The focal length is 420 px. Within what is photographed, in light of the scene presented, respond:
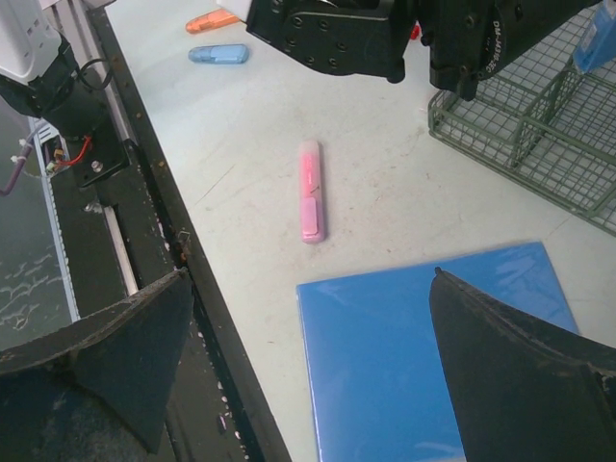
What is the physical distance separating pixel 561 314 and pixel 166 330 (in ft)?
1.11

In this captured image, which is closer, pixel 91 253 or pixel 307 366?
pixel 307 366

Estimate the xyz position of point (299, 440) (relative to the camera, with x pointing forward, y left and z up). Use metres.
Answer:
(0.355, 0.007, -0.180)

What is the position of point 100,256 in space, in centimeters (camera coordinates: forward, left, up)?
(47.4, 23.6, -2.9)

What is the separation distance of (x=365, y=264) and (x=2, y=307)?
42.0 centimetres

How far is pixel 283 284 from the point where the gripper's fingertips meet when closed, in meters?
0.27

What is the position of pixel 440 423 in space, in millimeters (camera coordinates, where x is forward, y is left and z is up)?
(327, -105, -154)

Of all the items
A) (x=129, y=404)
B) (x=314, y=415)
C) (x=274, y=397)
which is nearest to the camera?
(x=129, y=404)

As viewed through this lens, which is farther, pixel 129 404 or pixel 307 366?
pixel 307 366

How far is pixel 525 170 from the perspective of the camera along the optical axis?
1.309 feet

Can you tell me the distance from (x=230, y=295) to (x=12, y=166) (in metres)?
0.40

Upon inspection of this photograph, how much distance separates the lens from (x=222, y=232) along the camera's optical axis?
455 mm

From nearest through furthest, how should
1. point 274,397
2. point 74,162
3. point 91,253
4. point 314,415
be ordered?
point 314,415
point 274,397
point 91,253
point 74,162

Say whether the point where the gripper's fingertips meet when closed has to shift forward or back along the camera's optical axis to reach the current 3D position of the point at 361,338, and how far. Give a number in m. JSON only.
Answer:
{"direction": "forward", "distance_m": 0.216}

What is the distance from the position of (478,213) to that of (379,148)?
0.409 ft

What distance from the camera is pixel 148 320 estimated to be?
0.355 feet

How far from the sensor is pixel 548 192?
38.5 centimetres

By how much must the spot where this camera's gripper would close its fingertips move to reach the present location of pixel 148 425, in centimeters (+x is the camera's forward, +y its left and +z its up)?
(-4.0, 4.3, -3.4)

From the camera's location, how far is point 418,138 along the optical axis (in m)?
0.44

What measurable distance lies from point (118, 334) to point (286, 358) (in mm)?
309

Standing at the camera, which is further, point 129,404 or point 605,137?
point 605,137

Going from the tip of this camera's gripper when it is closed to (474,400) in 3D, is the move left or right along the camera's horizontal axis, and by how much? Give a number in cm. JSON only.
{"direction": "right", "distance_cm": 4.3}

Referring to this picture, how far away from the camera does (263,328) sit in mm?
402

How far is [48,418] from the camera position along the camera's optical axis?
68 mm

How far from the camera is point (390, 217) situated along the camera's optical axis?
1.364 ft

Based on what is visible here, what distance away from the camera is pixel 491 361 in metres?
0.10

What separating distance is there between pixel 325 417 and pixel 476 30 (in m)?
0.30
